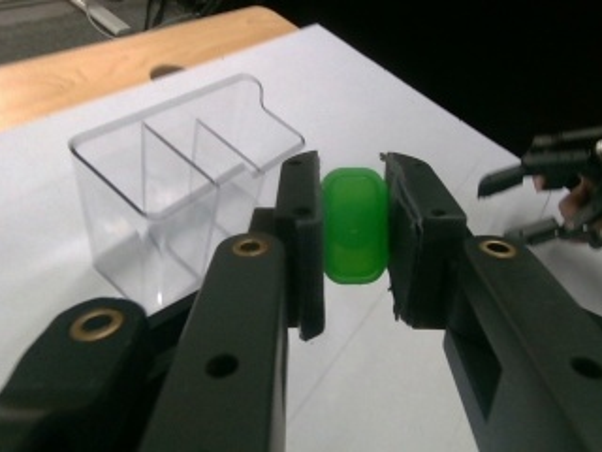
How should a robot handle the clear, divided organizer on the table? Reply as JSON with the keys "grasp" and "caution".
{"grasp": "pinch one of the upright walls near its middle", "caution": "use gentle force, as thin clear walls may crack and can be hard to see"}
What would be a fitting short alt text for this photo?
Gripper holding a green object near a clear organizer
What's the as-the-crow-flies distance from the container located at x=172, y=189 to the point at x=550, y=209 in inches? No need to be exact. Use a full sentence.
The container located at x=172, y=189 and the point at x=550, y=209 are 17 inches apart.
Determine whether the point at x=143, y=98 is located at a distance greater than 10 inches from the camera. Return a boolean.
true
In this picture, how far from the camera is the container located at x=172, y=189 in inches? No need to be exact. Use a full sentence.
The distance from the camera to the container located at x=172, y=189 comes out to 10 inches.
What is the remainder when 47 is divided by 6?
5
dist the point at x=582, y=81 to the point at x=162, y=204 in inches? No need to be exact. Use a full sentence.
The distance separating the point at x=582, y=81 and the point at x=162, y=204 is roughly 35 inches.
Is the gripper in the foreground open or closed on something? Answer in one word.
Closed
